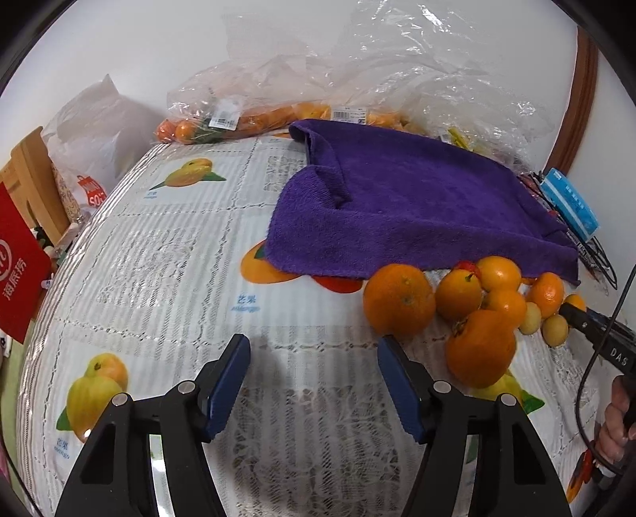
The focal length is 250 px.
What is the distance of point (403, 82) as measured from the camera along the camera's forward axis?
0.833 feet

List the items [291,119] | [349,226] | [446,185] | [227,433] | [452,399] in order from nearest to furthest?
[452,399]
[227,433]
[349,226]
[446,185]
[291,119]

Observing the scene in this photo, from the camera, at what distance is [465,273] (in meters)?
0.13

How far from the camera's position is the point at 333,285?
0.507 feet

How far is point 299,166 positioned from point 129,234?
0.18 metres

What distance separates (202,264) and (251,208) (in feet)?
0.22

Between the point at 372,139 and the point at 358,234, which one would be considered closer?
the point at 358,234

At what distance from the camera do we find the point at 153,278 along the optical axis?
0.14 m

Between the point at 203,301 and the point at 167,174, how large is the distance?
19.1cm

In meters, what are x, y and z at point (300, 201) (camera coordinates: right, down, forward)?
(-0.008, -0.047, 0.147)

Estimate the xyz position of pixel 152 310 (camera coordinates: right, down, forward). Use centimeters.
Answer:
(-10.3, 2.1, 13.0)

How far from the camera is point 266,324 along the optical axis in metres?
0.13

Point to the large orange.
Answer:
[398, 298]

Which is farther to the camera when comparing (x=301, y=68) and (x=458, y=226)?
(x=301, y=68)

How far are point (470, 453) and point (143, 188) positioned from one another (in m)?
0.36

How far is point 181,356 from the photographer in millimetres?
116

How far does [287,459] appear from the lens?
90mm

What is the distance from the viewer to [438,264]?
0.536 ft
